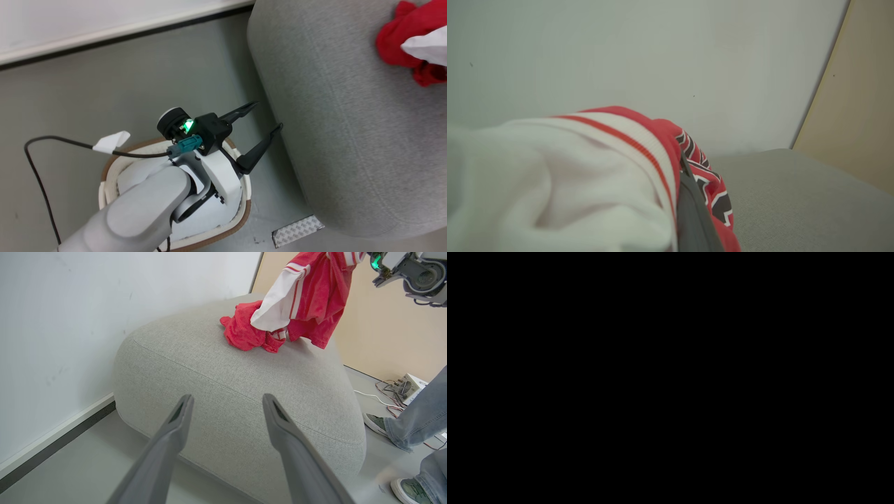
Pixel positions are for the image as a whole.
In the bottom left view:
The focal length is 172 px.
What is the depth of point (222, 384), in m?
0.298
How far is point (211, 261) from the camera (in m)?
0.725
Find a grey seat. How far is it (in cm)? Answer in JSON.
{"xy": [209, 357], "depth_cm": 32.5}
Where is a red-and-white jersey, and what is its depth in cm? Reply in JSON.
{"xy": [307, 294], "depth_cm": 30.9}
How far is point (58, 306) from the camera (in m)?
0.301
